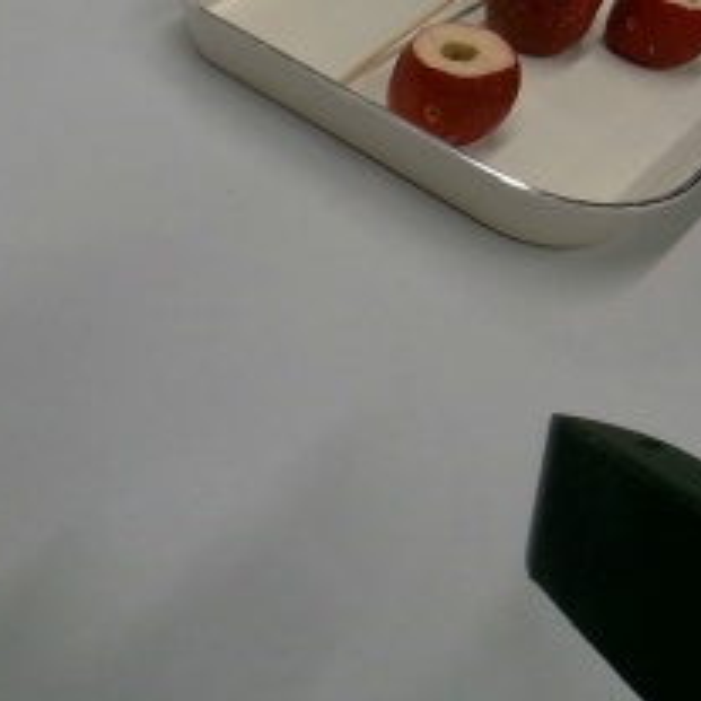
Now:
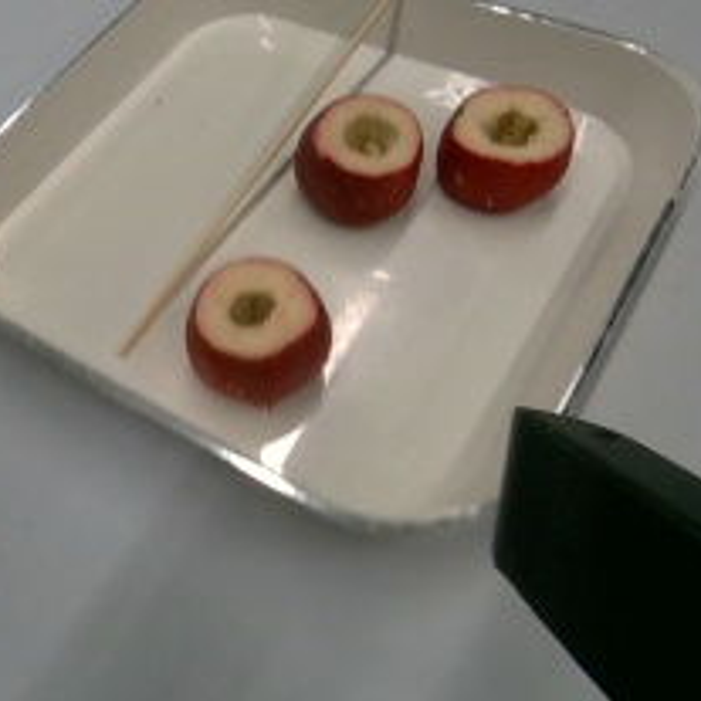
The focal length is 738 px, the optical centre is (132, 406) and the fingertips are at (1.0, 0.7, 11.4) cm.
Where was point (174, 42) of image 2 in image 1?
out of view
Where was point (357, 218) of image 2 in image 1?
[536, 43]
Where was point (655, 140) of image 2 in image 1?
out of view
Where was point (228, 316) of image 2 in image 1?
[439, 52]
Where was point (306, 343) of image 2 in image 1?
[504, 78]
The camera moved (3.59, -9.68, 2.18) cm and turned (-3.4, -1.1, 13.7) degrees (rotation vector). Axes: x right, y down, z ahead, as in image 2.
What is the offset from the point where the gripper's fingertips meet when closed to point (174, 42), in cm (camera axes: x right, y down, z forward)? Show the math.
Match in image 1: out of view, so can't triangulate
Depth by eye ≈ 22.8 cm
Right of the camera ≈ 1.3 cm
Down from the camera ≈ -11.4 cm
From the fingertips = (right, down, depth) - fingertips = (1.3, -11.4, 22.8) - (1.0, 0.7, 11.4) = (0.3, -12.1, 11.4) cm
Between the fingers? no
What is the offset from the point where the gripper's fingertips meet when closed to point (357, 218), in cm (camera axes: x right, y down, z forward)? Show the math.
Match in image 1: (536, 43)
Lens distortion: small
Corrected for the turn = (536, 43) rotated by (3.4, 1.1, -13.7) degrees = (462, -109)
Parallax in y = -109 - 218 = -327 px
Pixels from centre = -109 - 406 = -515 px
Depth = (focal length · move down - pixels from centre · move ahead) / parallax = (738 · (-9.68) - (-515) · 2.18) / (-327) = (-7143.84 - (-1122.7)) / (-327) = -6021.14 / (-327) = 18.4 cm
Right of the camera = (x - centre x) · depth / focal length = (357 - 132) · 18.4 / 738 = 5.6 cm
Down from the camera = (y - centre y) · depth / focal length = (218 - 406) · 18.4 / 738 = -4.7 cm
From the fingertips = (right, down, depth) - fingertips = (5.6, -4.7, 18.4) - (1.0, 0.7, 11.4) = (4.6, -5.4, 7.0) cm
Between the fingers? no
